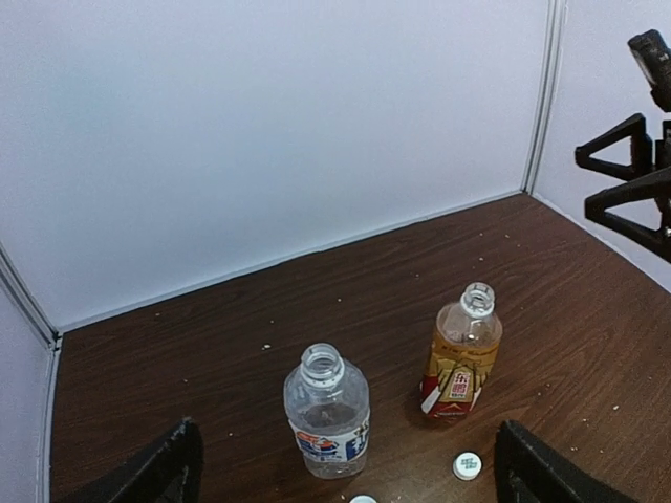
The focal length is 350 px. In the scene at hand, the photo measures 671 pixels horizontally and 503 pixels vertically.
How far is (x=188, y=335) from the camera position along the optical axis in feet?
1.639

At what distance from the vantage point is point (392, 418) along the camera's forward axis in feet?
1.282

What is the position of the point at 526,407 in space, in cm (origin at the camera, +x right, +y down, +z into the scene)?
(23.4, 18.6, 38.6)

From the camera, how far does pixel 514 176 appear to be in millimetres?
845

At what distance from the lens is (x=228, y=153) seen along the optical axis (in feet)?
1.690

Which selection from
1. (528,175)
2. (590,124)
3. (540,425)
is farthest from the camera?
(528,175)

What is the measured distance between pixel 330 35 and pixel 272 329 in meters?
0.466

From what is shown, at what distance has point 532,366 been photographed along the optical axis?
0.434m

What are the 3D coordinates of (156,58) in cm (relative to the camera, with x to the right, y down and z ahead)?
(-26.2, -28.5, 38.8)

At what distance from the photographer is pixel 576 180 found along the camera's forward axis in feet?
2.427

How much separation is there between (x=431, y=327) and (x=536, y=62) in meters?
0.688

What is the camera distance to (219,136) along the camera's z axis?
0.495 m

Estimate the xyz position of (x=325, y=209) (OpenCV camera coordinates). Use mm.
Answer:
(-35, -99, 652)

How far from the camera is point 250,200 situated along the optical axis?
57.5cm

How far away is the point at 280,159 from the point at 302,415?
1.416 ft

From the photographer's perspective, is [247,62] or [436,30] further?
[436,30]

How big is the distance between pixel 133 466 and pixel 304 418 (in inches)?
7.66

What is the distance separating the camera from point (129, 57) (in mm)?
369

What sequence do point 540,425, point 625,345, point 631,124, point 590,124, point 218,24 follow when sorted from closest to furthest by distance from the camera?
point 631,124, point 540,425, point 218,24, point 625,345, point 590,124

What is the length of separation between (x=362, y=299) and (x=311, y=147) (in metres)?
0.266

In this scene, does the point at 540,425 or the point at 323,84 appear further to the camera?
the point at 323,84

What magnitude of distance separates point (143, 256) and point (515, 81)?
0.853 metres
